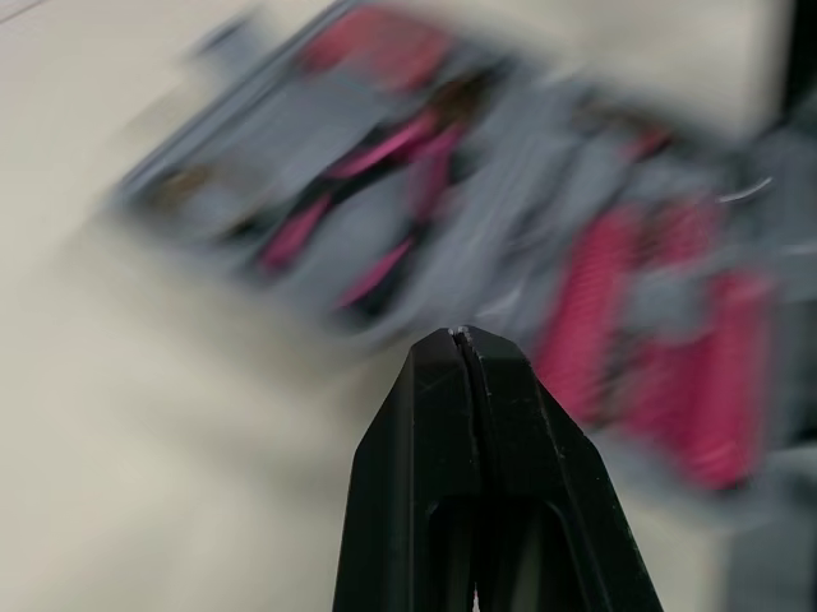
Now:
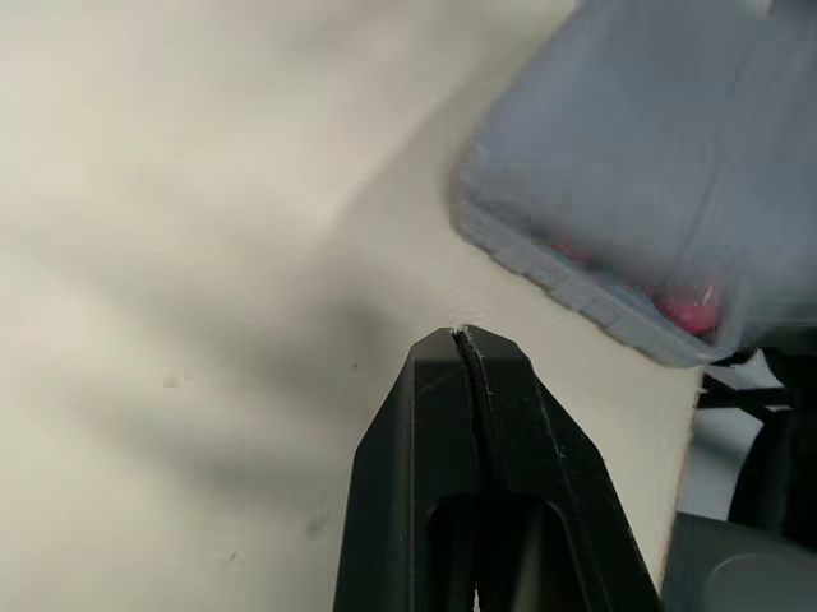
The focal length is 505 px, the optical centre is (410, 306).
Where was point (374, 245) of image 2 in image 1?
[317, 427]
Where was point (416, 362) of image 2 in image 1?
on the gripper
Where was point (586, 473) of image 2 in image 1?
on the gripper
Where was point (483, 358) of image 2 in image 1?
on the gripper
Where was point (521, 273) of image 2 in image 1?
hidden
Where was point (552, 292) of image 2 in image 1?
hidden
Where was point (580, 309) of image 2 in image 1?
hidden
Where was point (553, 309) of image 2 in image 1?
hidden
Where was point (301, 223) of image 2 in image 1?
[235, 413]
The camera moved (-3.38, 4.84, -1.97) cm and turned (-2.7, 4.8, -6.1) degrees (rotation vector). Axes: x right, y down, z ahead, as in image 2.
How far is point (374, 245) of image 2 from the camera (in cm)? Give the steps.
Match in image 1: (317, 427)
Lens distortion: small
Without the rotation = (317, 427) rotated by (2.7, -4.8, 6.1) degrees = (262, 391)
Shift in y = 391 - 245 = 146 px
Pixels from centre = 391 - 306 = 85 px
Depth = (focal length * move down - pixels from centre * move ahead) / shift = (505 * 4.84 - 85 * (-1.97)) / 146 = (2444.2 - (-167.45)) / 146 = 2611.65 / 146 = 17.9 cm
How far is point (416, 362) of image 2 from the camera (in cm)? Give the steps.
Match in image 1: it moves with the camera, so can't triangulate
Estimated depth: about 7.6 cm
